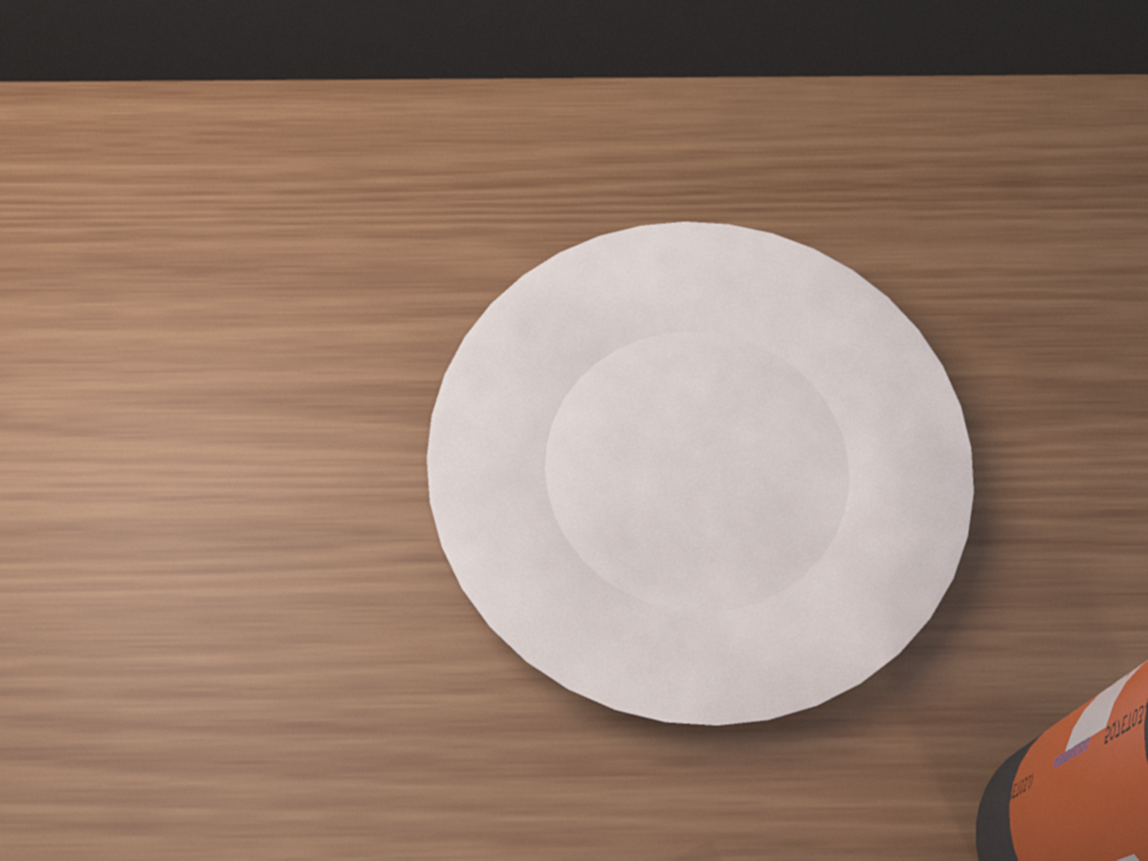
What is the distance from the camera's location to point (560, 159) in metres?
0.579

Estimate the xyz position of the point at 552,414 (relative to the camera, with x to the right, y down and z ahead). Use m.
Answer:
(-0.008, -0.006, 0.526)

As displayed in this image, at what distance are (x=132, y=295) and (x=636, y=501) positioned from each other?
216 mm

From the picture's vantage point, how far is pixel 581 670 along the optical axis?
476mm

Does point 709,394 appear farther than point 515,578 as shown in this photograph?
Yes

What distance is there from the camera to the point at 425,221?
22.30 inches

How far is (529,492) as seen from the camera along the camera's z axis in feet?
1.676

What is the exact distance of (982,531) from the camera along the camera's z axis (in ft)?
1.682

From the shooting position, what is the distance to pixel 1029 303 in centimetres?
55.2

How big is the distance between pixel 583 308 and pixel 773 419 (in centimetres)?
8.4

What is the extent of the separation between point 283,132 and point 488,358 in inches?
5.68

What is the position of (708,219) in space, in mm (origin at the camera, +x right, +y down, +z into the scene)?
(55, -86, 568)

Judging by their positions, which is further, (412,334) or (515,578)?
(412,334)

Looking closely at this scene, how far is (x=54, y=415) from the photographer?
0.530m

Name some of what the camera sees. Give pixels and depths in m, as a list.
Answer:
- plate [700, 473]: 0.517 m

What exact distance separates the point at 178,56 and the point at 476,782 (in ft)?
1.370

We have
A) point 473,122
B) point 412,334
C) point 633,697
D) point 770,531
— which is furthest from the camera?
point 473,122

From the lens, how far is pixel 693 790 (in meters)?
0.474
